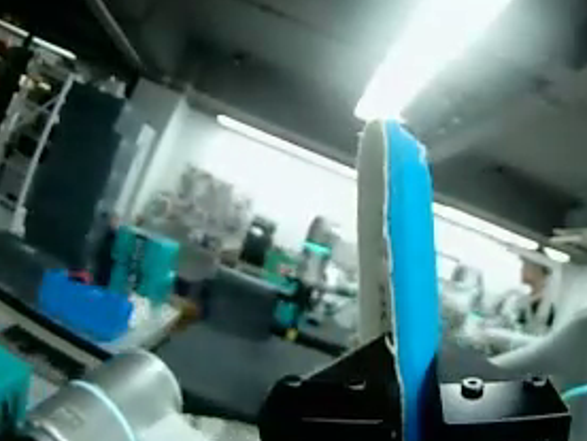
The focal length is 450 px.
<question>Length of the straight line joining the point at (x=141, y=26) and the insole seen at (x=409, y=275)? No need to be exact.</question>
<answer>4.9 m.</answer>
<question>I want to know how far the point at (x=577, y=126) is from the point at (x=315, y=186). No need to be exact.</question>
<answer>3.0 m.</answer>
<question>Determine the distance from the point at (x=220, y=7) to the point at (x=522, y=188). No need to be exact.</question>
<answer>3.8 m.</answer>
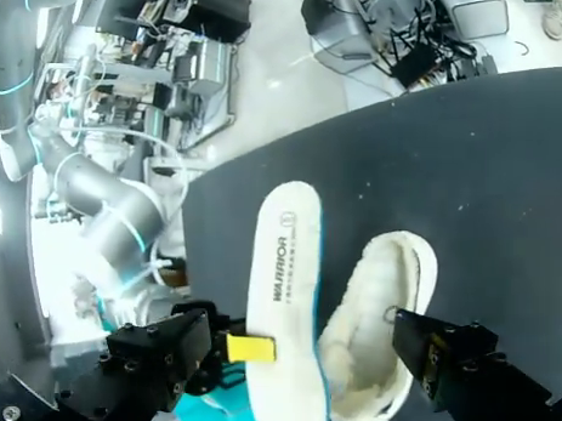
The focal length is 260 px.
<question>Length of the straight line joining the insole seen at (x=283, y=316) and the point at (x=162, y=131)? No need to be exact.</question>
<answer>3.2 m.</answer>
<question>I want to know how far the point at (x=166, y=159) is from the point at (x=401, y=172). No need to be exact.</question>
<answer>1.3 m.</answer>
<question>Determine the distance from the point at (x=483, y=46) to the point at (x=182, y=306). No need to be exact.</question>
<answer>1.1 m.</answer>
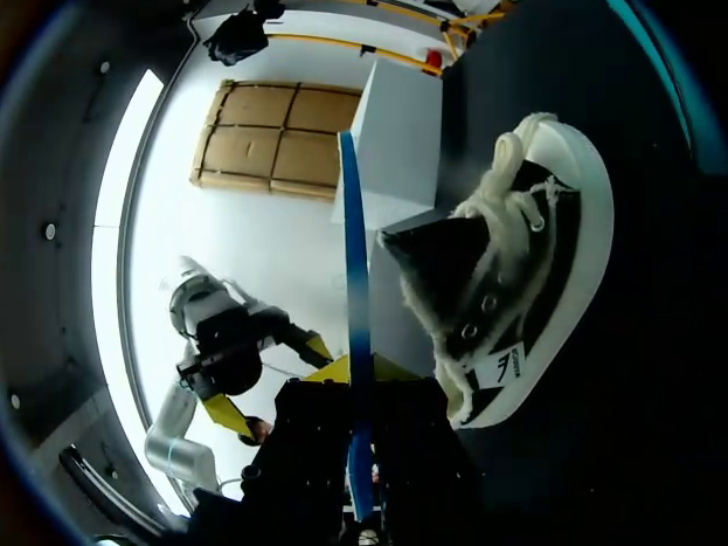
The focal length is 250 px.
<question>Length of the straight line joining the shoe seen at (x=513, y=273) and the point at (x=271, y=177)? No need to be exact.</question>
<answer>1.5 m.</answer>
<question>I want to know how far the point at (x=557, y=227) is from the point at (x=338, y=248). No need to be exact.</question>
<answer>1.5 m.</answer>
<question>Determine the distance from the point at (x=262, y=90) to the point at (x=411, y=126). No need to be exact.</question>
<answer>1.5 m.</answer>
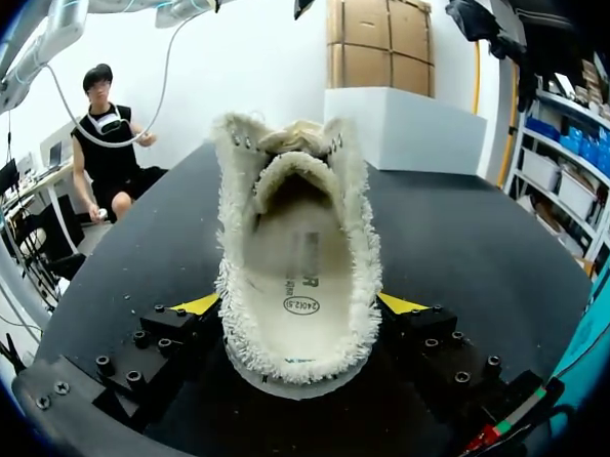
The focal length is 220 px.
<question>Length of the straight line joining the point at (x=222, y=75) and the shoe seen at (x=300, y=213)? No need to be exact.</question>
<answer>1.5 m.</answer>
